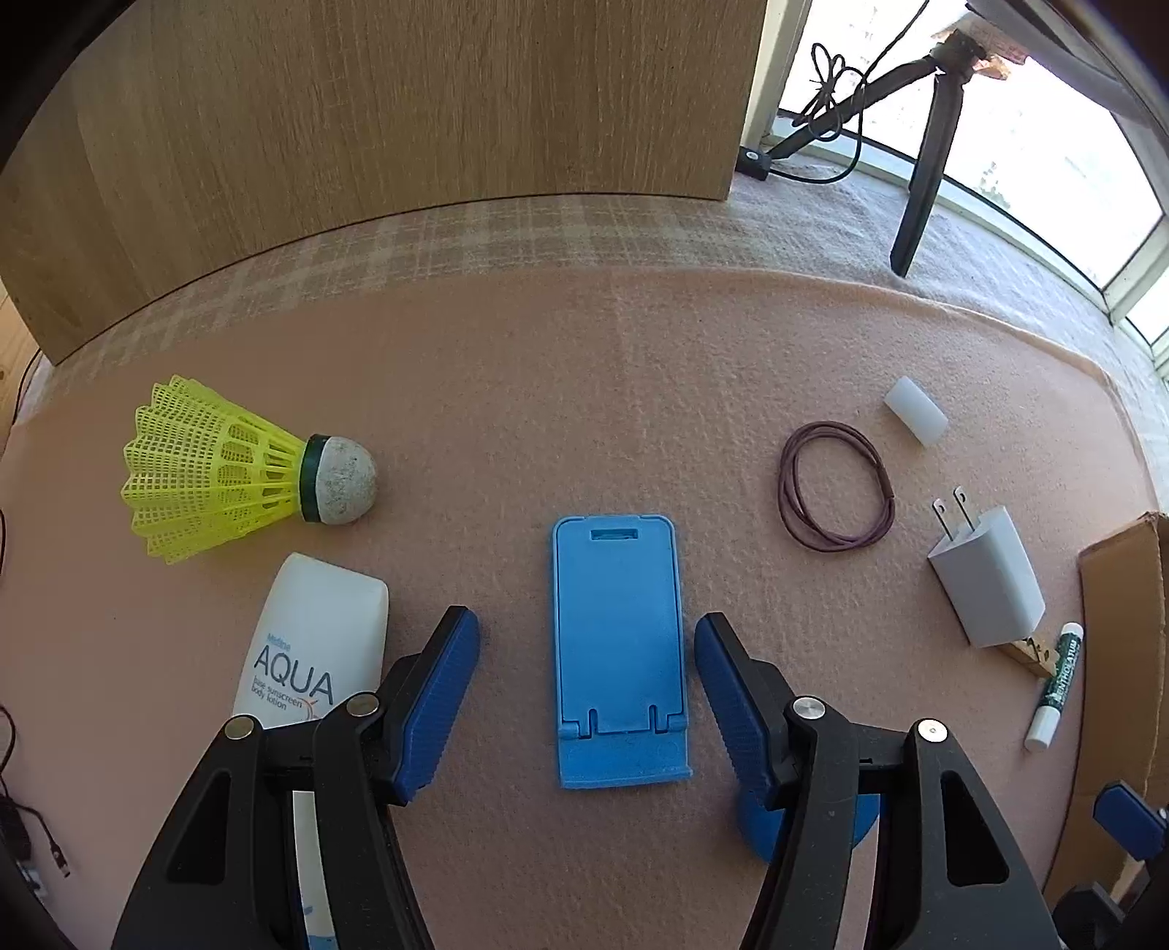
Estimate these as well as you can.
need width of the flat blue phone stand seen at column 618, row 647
approximately 3.7 cm
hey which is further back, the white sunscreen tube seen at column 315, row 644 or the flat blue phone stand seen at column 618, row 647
the flat blue phone stand
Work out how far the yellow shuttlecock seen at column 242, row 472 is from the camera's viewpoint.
approximately 10.0 cm
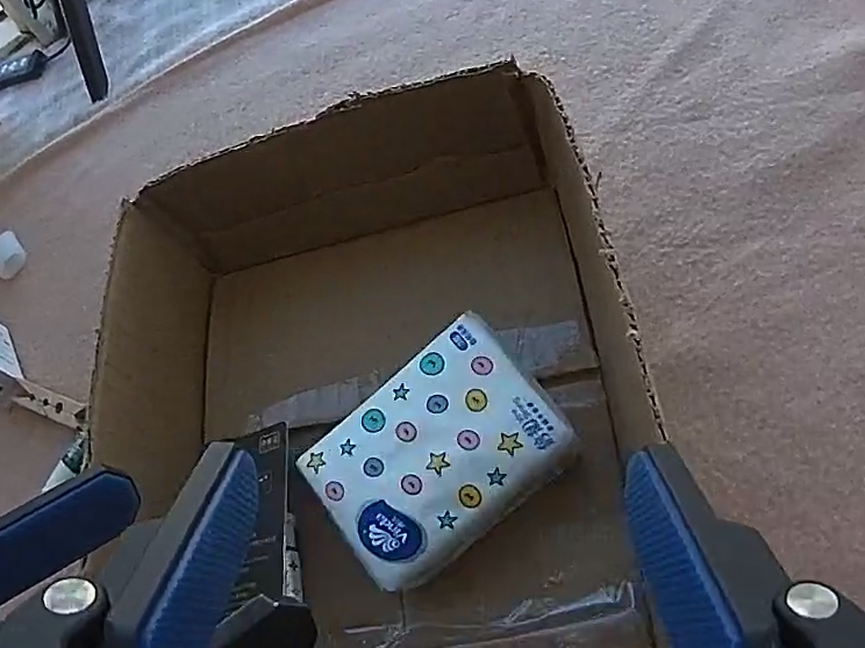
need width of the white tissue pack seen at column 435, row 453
approximately 7.5 cm
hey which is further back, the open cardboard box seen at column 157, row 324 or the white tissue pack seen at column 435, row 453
the open cardboard box
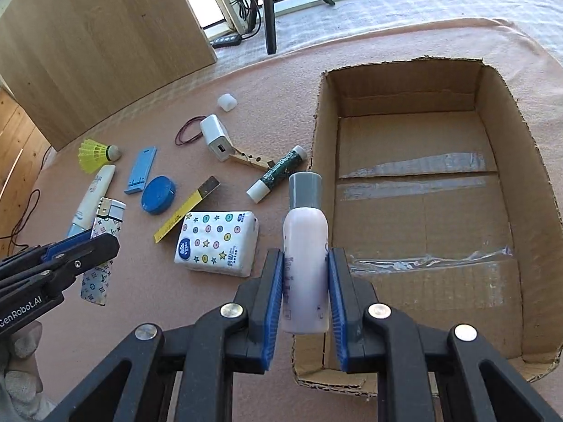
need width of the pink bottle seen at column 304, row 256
approximately 1.9 cm
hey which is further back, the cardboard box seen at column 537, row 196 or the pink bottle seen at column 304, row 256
the cardboard box
